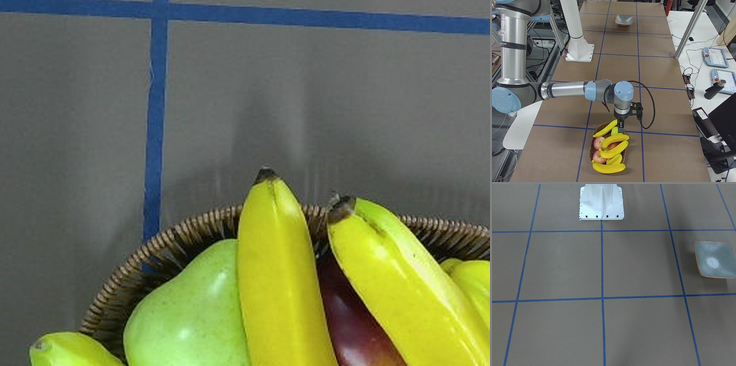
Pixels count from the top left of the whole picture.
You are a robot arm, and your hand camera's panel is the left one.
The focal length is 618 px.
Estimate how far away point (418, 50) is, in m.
0.387
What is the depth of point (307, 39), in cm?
38.3
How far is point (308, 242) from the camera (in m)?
0.308
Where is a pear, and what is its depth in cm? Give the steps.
Location: (188, 325)
Opposite edges: (123, 334), (241, 320)
Apparent size = √((241 − 123)² + (334 − 320)²) = 119 px
True size ≈ 6.3 cm
Distance = focal length × true size ÷ apparent size = 618 × 6.3 ÷ 119 = 32.7 cm
